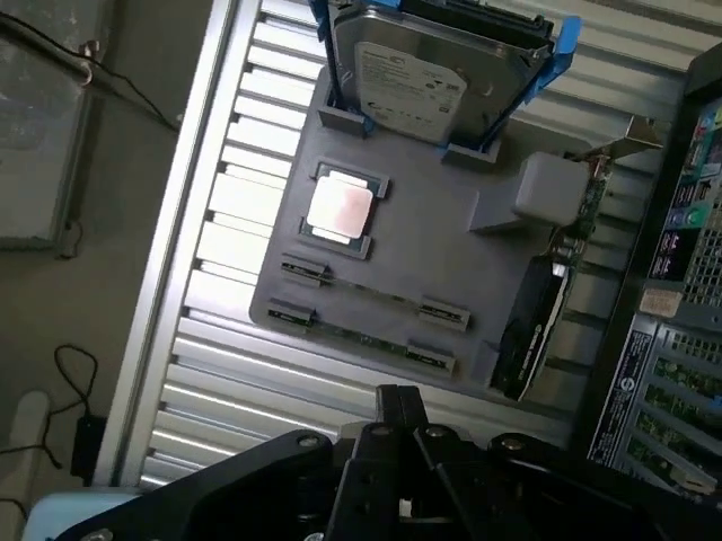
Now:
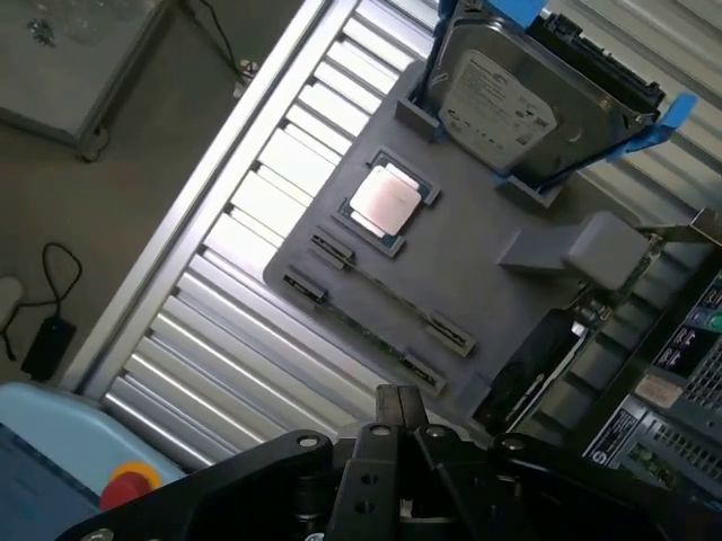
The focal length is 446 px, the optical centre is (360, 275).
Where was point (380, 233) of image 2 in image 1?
[346, 240]
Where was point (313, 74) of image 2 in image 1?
[234, 111]
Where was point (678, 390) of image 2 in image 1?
[678, 295]
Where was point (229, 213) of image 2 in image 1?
[199, 268]
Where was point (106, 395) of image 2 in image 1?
[141, 477]
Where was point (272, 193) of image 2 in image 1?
[233, 235]
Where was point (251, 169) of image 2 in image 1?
[205, 219]
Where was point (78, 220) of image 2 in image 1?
[77, 316]
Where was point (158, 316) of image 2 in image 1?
[165, 387]
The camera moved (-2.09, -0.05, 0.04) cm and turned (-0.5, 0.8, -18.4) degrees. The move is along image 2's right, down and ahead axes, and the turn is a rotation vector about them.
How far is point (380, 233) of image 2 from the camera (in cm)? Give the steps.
In image 1: (346, 240)
Lens distortion: small
With the camera's turn undone = (346, 240) rotated by (0.5, -0.8, 18.4) degrees = (352, 233)
Parallax in x = 352 - 380 = -28 px
Pixels from centre = 352 - 360 = -8 px
Depth = (focal length * move right - pixels from centre * move ahead) / parallax = (446 * (-2.09) - (-8) * 0.04) / (-28) = (-932.14 - (-0.32)) / (-28) = -931.82 / (-28) = 33.3 cm
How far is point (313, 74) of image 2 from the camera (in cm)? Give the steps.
In image 1: (234, 111)
Lens distortion: small
With the camera's turn undone = (234, 111) rotated by (0.5, -0.8, 18.4) degrees = (286, 73)
Parallax in x = 286 - 313 = -27 px
Pixels from centre = 286 - 360 = -74 px
Depth = (focal length * move right - pixels from centre * move ahead) / parallax = (446 * (-2.09) - (-74) * 0.04) / (-27) = (-932.14 - (-2.96)) / (-27) = -929.18 / (-27) = 34.4 cm
